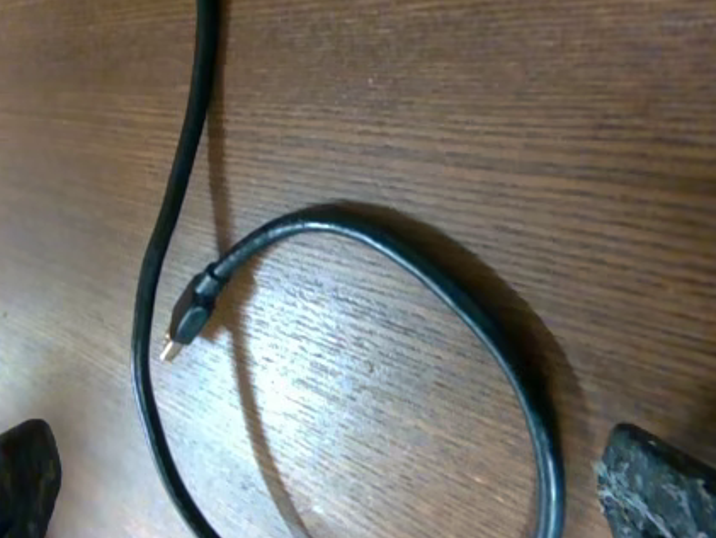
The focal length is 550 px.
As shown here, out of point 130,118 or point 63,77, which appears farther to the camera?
point 63,77

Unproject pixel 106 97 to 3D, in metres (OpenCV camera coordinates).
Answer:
(-0.090, -0.061, 0.192)

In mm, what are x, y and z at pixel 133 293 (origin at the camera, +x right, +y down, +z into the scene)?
(-85, 9, 206)

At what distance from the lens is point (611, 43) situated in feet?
0.317

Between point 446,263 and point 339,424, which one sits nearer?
point 446,263

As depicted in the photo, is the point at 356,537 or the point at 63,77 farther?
the point at 63,77

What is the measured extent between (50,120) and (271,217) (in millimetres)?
131

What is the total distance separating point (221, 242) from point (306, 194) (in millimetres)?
39

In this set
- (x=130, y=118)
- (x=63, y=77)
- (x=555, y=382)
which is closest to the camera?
(x=555, y=382)

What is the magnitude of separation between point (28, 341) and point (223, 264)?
18.2 cm

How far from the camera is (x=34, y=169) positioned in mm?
236

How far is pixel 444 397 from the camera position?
0.131 metres

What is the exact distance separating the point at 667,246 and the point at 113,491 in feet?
0.815

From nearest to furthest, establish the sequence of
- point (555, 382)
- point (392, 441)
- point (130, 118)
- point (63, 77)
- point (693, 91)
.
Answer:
1. point (693, 91)
2. point (555, 382)
3. point (392, 441)
4. point (130, 118)
5. point (63, 77)

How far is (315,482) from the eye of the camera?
0.539 ft

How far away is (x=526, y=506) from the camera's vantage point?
124 mm

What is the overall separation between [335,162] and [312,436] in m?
0.080

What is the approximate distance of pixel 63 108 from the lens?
0.692 ft

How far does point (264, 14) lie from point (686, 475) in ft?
0.437

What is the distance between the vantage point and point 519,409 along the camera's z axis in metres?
0.120

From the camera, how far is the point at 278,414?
169 mm

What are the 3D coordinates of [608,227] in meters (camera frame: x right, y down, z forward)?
(0.046, -0.008, 0.103)

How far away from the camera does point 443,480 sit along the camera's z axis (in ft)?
0.447
